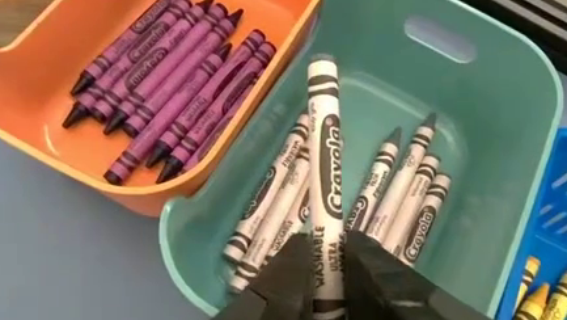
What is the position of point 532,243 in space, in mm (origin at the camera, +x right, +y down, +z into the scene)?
(117, 39, 196)

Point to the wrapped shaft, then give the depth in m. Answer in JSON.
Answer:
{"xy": [324, 228], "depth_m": 0.102}

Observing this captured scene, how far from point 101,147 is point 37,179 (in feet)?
0.102

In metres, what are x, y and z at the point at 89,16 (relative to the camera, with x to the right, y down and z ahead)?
(-0.090, -0.067, 0.202)

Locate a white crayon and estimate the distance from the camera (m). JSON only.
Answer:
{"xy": [321, 147], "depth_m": 0.111}

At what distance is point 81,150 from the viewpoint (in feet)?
0.635

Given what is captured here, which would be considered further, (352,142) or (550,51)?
(550,51)

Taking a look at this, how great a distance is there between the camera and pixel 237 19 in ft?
0.753

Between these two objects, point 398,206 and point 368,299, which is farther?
point 398,206

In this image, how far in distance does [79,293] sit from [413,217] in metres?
0.146

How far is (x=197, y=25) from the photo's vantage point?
22.3cm

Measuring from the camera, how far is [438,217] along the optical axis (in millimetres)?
192

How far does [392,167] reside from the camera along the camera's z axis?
0.671 ft

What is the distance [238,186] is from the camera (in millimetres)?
186

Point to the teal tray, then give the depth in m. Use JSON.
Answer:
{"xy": [486, 47], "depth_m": 0.183}

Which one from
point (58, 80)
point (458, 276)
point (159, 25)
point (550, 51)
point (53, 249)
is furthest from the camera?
point (550, 51)

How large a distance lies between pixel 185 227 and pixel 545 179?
127mm

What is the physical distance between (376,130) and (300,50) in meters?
0.058

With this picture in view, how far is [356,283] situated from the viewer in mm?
87

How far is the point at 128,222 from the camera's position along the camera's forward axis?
0.186m
